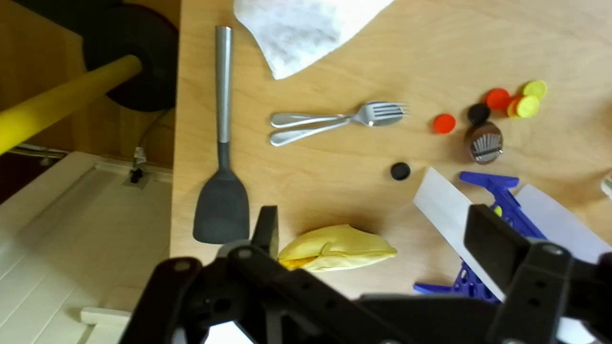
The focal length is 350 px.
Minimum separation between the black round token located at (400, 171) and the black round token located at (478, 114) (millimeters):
112
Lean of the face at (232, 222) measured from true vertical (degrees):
70
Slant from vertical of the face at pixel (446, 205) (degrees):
15
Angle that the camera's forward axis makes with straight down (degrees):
29
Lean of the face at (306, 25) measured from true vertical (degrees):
35
